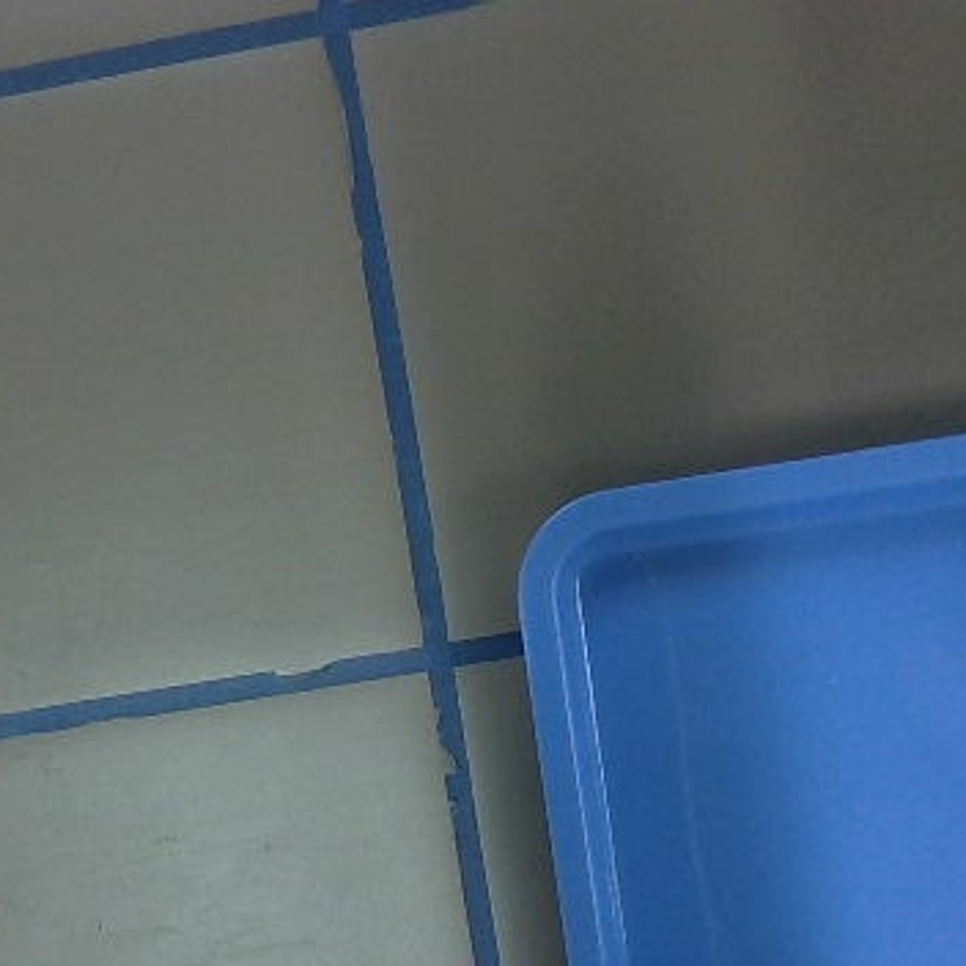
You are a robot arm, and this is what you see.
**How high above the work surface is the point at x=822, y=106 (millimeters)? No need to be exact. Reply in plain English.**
Its height is 0 millimeters.

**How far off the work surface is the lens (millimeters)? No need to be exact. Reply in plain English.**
The camera is at 494 millimeters.

